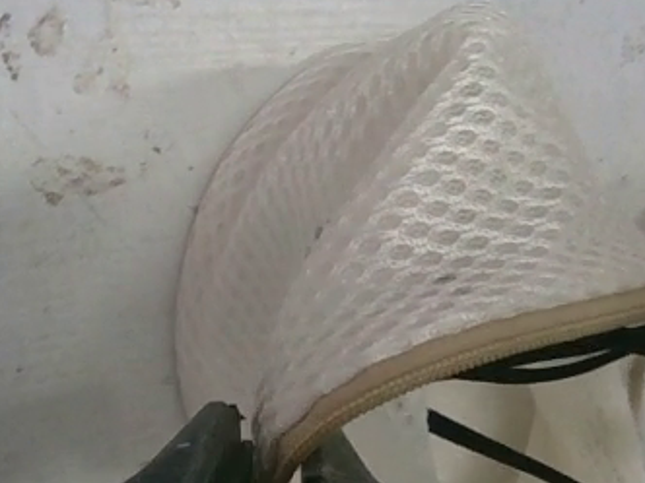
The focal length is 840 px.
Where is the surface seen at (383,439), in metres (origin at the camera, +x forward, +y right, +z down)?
(0.159, 0.012, 0.038)

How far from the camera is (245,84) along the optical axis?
0.718ft

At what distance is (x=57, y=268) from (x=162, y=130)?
1.65 inches

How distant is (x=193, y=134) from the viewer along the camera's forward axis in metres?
0.21

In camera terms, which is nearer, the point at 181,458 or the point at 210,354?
the point at 181,458

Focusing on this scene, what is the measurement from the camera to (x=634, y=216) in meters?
0.31

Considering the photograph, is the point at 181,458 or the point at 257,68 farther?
the point at 257,68

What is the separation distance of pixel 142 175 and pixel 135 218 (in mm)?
10

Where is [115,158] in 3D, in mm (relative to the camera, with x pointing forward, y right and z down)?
(200, -49, -19)

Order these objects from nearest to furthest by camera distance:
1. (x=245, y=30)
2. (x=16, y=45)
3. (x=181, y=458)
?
(x=181, y=458)
(x=16, y=45)
(x=245, y=30)

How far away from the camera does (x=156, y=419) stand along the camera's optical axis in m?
0.21

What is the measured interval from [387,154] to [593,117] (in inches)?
7.40

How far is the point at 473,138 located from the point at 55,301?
11.3 cm

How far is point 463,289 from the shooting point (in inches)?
4.39

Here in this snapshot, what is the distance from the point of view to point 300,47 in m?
0.23

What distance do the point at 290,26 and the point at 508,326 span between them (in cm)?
13.9

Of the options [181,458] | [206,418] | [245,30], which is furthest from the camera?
[245,30]

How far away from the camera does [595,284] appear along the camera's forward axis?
11.3 centimetres

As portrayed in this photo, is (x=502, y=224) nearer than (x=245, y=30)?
Yes

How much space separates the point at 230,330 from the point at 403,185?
0.248 feet

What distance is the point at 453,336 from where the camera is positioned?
10.8 centimetres

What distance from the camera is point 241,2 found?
21.8 centimetres

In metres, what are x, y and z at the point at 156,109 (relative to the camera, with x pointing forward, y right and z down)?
(0.206, -0.040, -0.031)
